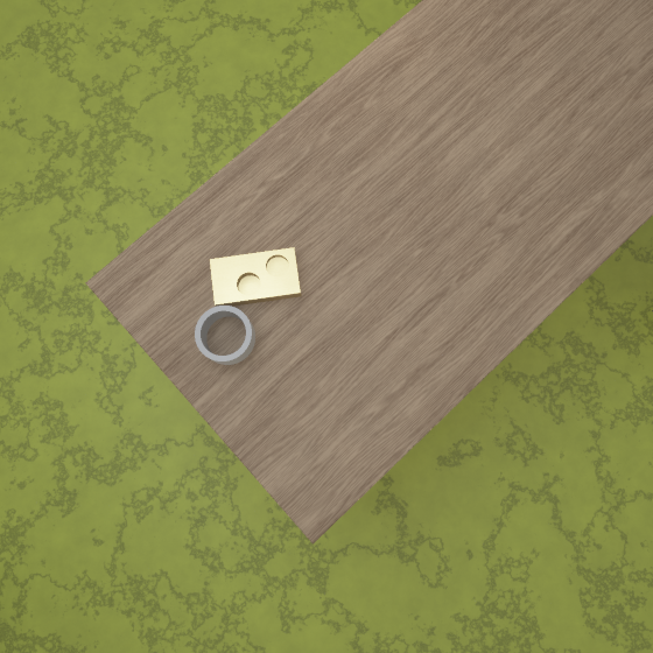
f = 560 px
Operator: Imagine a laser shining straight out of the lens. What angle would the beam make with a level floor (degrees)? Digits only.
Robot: 79
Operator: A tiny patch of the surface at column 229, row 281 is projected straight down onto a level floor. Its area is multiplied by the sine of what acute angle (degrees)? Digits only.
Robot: 90
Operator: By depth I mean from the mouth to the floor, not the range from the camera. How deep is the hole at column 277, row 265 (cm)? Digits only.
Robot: 1.3
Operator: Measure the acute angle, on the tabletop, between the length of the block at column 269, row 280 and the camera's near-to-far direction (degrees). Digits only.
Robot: 84
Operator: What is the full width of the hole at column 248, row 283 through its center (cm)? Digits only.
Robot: 4.2
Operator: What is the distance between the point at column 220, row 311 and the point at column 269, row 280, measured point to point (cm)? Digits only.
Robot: 10.0
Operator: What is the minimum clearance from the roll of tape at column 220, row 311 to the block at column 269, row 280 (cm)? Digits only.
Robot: 0.7
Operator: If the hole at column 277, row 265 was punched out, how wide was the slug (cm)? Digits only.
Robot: 4.0
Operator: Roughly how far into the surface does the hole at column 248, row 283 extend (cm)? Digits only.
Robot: 2.0
